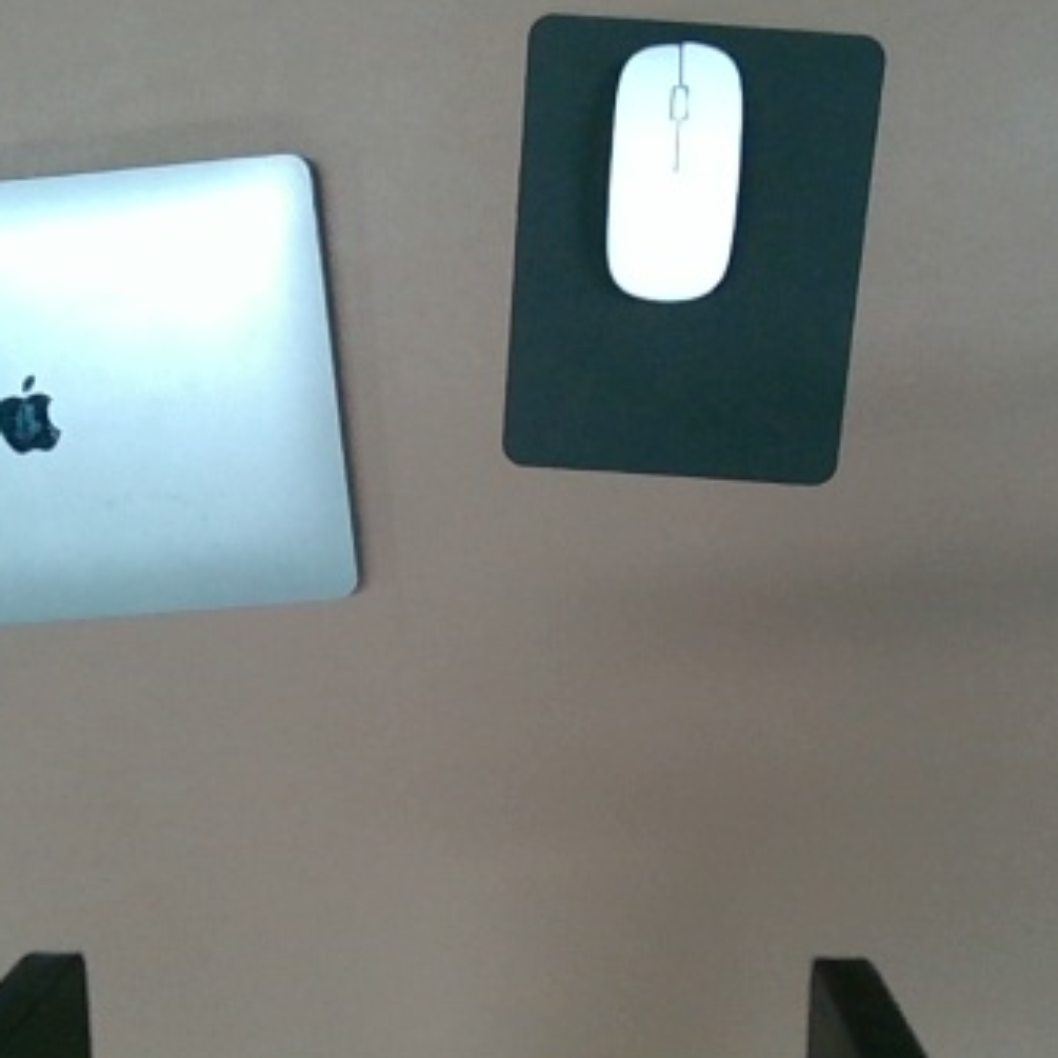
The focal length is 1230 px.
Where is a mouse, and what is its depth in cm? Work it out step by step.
Position in the image: (674, 181)
Endpoints: (666, 302), (682, 43)
Span in pixels = sqrt((682 - 666)^2 + (302 - 43)^2) = 259 px
Real span: about 11.3 cm
Depth = focal length * real span / span in pixels = 1230 * 11.3 / 259 = 53.7 cm
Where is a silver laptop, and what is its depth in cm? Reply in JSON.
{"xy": [48, 396], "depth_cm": 59.0}
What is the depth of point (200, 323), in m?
0.58
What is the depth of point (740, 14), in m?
0.56
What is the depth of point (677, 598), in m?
0.62
